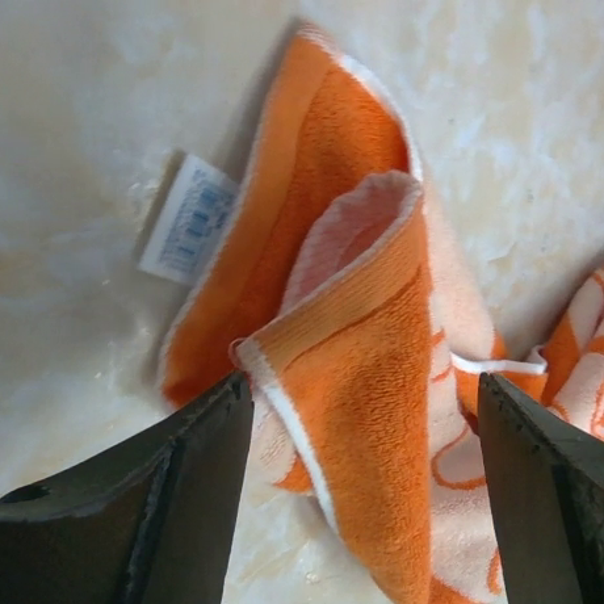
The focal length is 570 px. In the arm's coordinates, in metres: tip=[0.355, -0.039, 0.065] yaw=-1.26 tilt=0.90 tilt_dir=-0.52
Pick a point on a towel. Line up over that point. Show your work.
Towel: at (336, 307)
Where the gripper would land: (326, 371)
Error right in the image ≈ 0.000 m
Error up in the image ≈ 0.020 m
Image right, in the arm's axes = (cos(yaw), sin(yaw)) = (cos(-1.26), sin(-1.26)) = (0.306, -0.952)
Image up, in the arm's axes = (-sin(yaw), cos(yaw)) = (0.952, 0.306)
Move = error right × image right + error up × image up = 0.000 × (0.306, -0.952) + 0.020 × (0.952, 0.306) = (0.019, 0.006) m
New position = tip + move = (0.355, -0.039) + (0.019, 0.006) = (0.374, -0.033) m
Distance to move = √(0.019² + 0.006²) = 0.01992 m
Lined up already (within 0.02 m)? 0.01992 < 0.02, so yes
